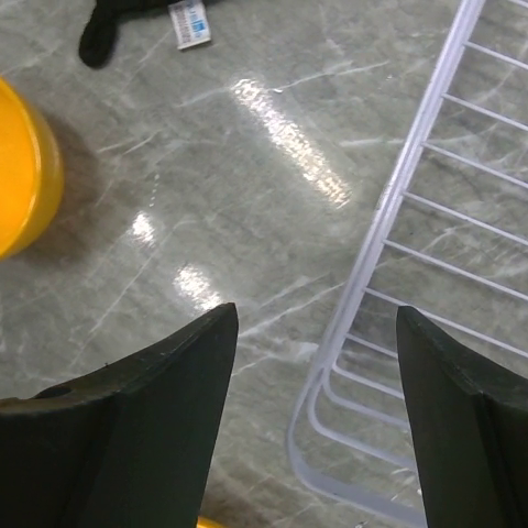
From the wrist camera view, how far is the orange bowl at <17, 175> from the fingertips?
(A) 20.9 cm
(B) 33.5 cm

(A)

